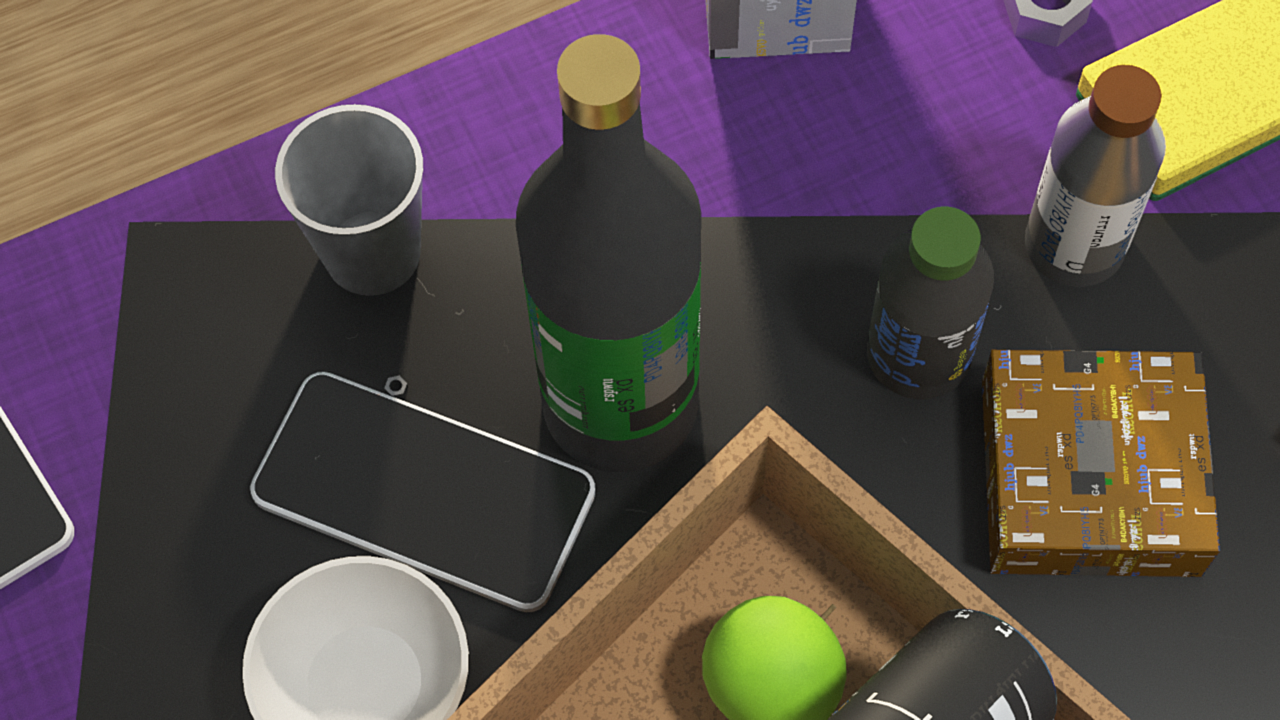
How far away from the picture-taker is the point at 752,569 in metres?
1.03

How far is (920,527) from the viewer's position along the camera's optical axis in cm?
104.6

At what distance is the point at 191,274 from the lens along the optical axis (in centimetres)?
110.7

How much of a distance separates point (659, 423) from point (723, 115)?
0.654 feet

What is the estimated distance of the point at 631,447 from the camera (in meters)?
1.03

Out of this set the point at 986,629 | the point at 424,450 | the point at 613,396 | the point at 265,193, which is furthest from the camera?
the point at 265,193

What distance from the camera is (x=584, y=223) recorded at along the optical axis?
0.86 metres

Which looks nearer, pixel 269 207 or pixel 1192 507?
pixel 1192 507

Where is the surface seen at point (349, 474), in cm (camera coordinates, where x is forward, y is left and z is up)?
(105.3, 13.8, -5.4)

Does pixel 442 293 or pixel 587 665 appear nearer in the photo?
pixel 587 665

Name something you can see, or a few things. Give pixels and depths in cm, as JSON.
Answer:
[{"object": "bottle", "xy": [930, 305], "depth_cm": 99.0}, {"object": "nut", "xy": [396, 381], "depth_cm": 107.8}]

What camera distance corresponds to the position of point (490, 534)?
1.04m

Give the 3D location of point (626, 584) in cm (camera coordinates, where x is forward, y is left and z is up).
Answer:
(96.9, 0.6, -9.8)

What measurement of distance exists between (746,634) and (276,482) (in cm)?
24.5

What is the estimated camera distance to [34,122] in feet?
6.58

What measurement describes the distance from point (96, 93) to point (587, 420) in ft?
3.76

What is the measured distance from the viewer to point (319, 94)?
6.606ft

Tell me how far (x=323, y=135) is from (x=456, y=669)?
26.1 centimetres
